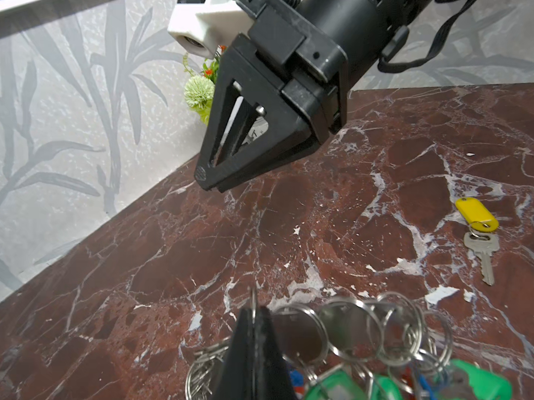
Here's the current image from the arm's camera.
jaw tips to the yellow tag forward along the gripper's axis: 14.5 cm
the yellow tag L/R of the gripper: right
